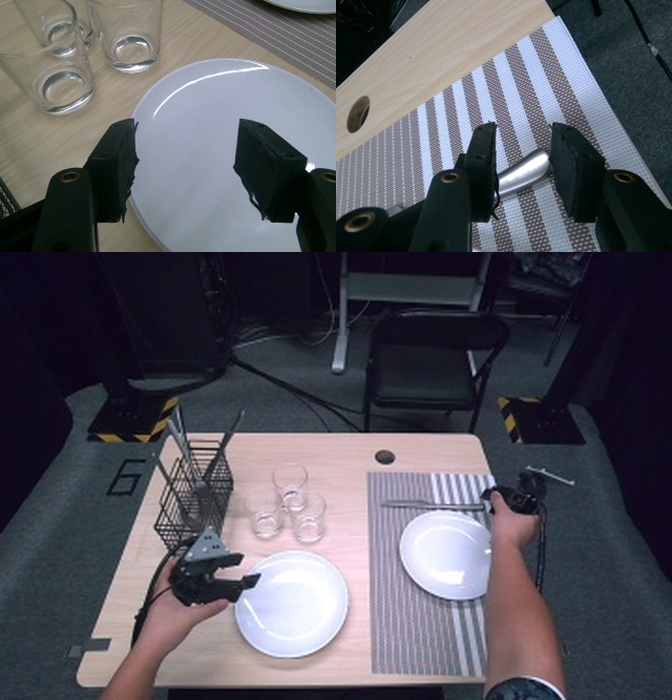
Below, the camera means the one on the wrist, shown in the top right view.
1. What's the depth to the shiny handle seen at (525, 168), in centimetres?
Roughly 14 centimetres from the viewpoint.
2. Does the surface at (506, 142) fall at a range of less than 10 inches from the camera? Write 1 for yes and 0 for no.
1
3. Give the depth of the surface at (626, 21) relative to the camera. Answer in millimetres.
812 millimetres, roughly.
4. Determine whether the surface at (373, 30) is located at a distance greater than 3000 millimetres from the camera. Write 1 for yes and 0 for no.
0
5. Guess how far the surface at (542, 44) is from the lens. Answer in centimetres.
The surface at (542, 44) sits about 17 centimetres away.
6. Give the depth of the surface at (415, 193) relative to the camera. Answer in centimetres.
Approximately 19 centimetres.
